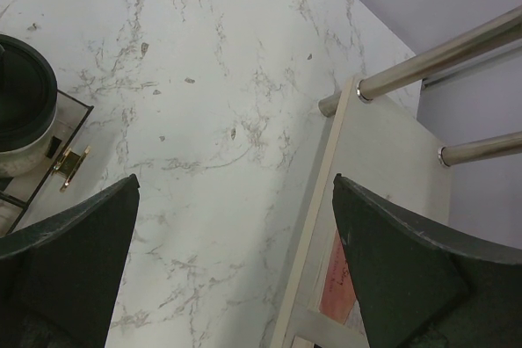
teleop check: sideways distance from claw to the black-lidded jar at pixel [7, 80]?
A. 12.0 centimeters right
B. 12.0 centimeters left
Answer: B
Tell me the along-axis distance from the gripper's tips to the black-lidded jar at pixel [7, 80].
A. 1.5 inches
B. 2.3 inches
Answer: B
